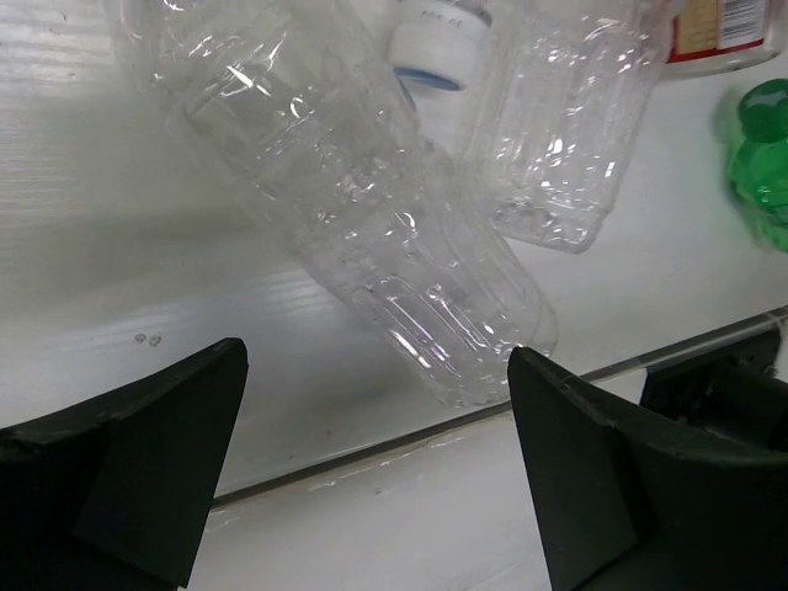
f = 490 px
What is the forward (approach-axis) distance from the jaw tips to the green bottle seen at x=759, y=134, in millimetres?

178

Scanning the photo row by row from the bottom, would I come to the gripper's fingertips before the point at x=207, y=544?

no

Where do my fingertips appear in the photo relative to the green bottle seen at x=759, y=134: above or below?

below

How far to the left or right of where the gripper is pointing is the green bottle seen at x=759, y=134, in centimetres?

22 right

